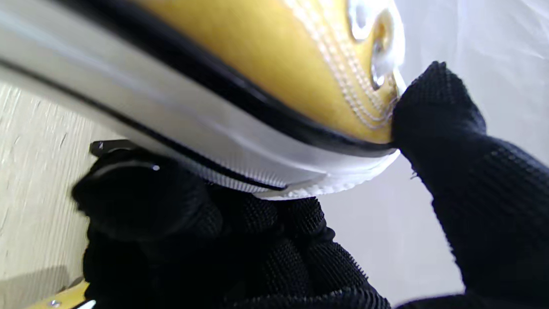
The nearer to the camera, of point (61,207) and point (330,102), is point (330,102).
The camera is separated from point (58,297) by 8 inches.
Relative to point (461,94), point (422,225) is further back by 16 inches.
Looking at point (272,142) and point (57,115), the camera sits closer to point (272,142).
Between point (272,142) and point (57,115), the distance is 12 inches.
